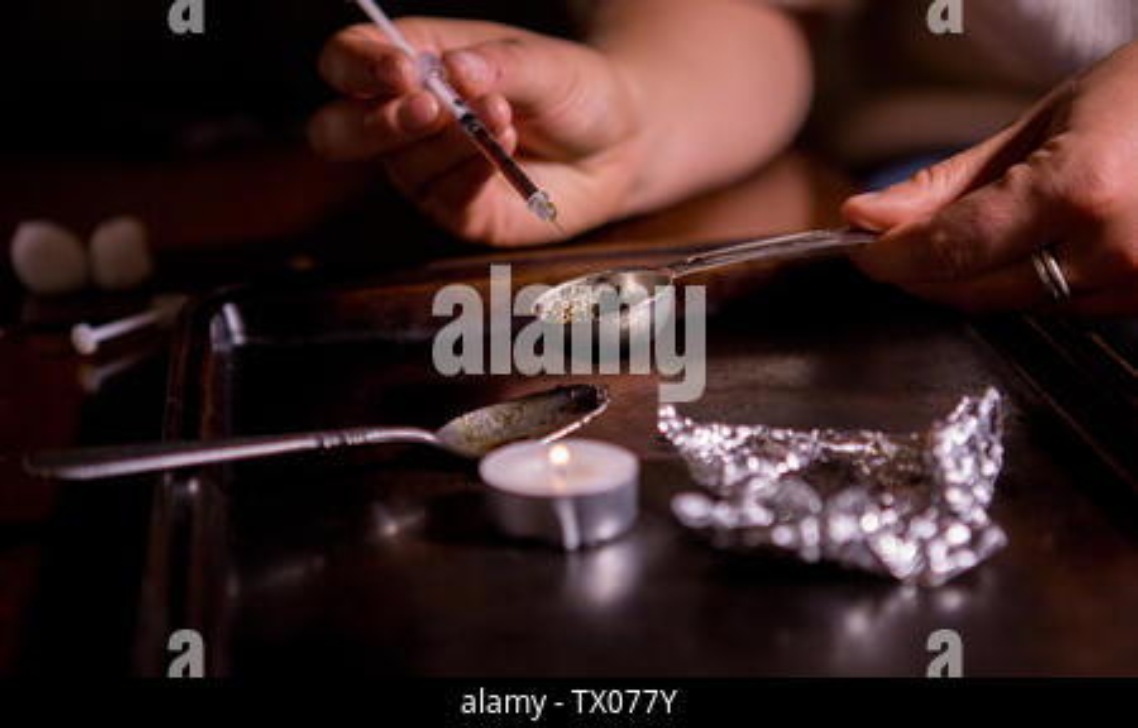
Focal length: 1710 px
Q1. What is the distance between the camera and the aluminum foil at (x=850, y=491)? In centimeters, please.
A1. 40.8 cm.

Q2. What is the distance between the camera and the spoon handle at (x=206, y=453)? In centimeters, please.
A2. 42.5 cm.

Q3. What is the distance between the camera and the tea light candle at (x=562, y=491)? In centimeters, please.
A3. 40.7 cm.

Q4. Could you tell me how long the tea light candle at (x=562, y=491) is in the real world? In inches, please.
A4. 1.4 in.

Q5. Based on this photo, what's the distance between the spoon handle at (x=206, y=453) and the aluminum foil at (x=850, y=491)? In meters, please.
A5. 0.158 m.

